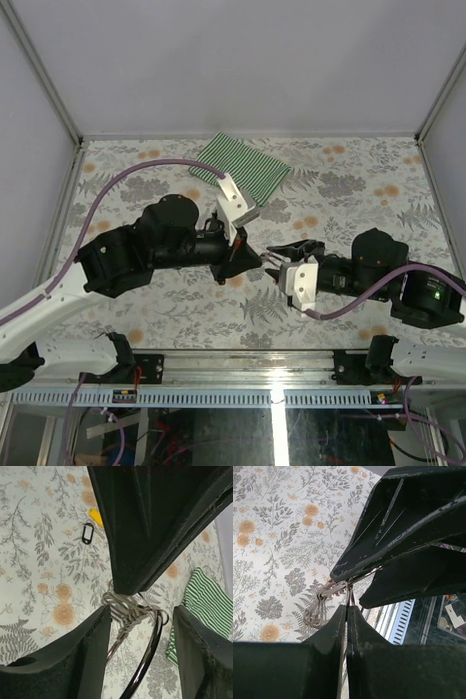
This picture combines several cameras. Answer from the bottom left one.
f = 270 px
fingertips to the black tag located at [87, 533]: 43.4 centimeters
